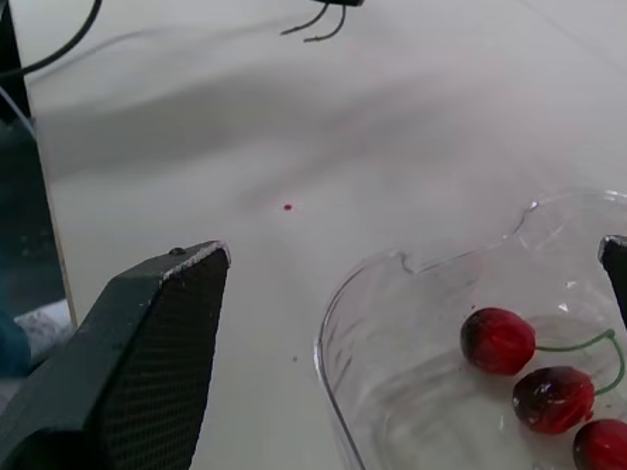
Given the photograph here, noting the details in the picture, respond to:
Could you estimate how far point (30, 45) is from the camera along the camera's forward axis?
1.483 feet

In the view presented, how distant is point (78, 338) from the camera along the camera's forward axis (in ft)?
0.220

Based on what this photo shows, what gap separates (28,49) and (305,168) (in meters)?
0.262

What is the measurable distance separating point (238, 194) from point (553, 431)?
20.9 centimetres

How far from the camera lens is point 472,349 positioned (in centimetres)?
23.5

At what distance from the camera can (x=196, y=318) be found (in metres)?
0.086

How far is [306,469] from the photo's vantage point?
0.230 m

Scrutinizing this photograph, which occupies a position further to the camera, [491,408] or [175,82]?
[175,82]

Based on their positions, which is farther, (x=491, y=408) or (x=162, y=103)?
(x=162, y=103)

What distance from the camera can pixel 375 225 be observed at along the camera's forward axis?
0.306 meters

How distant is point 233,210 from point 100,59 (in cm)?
20.0

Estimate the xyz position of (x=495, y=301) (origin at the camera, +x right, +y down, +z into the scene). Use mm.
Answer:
(89, 33, 268)

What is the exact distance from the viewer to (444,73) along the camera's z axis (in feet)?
1.285

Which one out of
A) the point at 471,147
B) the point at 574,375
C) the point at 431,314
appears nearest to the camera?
the point at 574,375

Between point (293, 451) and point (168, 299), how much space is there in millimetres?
179

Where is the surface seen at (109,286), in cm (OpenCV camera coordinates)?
(-2.7, 0.7, 7.6)

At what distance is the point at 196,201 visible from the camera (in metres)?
0.333

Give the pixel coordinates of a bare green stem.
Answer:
(316, 20)
